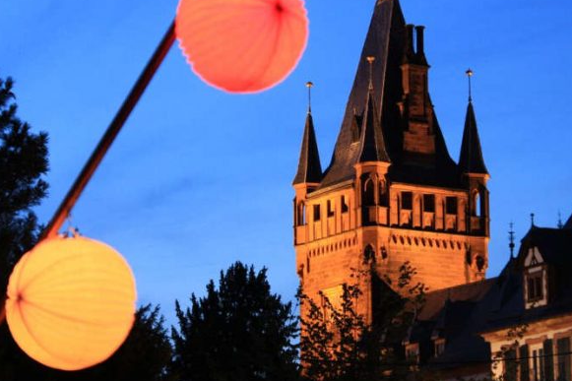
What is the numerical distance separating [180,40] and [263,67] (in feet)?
1.41

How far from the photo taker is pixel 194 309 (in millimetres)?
61941

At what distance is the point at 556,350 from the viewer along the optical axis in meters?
54.4

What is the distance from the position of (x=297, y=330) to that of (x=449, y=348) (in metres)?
21.7

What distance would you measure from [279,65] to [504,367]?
48323mm

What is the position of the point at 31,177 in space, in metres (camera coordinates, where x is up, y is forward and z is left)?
(0.26, 33.08, 5.10)

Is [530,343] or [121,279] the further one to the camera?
[530,343]

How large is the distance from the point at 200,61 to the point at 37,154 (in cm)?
2545

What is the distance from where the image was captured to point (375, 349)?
4489cm

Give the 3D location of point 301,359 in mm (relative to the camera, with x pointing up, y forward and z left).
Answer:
(-4756, 46461, -442)

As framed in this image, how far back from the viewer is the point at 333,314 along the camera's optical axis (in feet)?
162

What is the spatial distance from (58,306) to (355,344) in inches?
1472

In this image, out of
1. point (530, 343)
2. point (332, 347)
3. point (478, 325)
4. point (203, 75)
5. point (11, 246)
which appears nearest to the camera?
point (203, 75)

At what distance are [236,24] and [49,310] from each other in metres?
1.88

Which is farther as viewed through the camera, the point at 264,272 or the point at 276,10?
the point at 264,272

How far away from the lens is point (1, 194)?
32.0m

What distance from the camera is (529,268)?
57300 mm

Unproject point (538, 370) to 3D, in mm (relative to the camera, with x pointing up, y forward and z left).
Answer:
(-5973, 54816, -8355)

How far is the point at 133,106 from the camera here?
8422mm

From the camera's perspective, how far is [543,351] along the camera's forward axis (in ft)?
181

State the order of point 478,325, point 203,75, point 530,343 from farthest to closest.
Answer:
point 478,325, point 530,343, point 203,75

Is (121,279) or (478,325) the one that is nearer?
(121,279)

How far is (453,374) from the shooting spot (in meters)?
66.3
